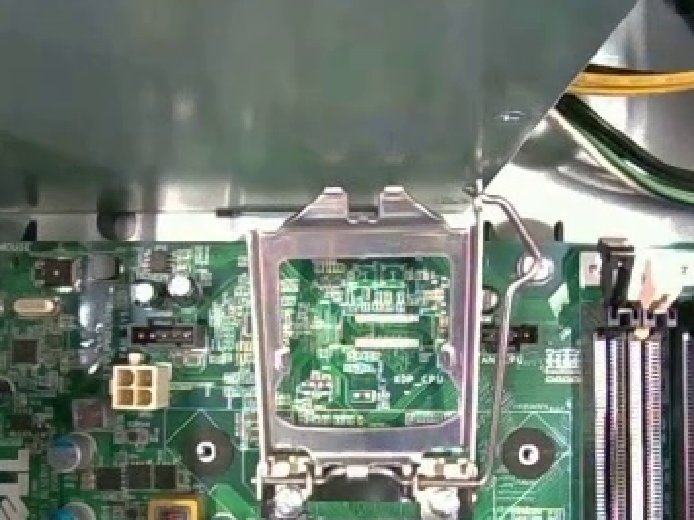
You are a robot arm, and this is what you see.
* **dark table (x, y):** No dark table visible.
* **the surface at x=472, y=172 camera range:** 156 mm.
* **lens-to-motherboard at x=12, y=439 distance:** 179 mm.
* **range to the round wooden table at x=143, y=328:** No round wooden table in view.
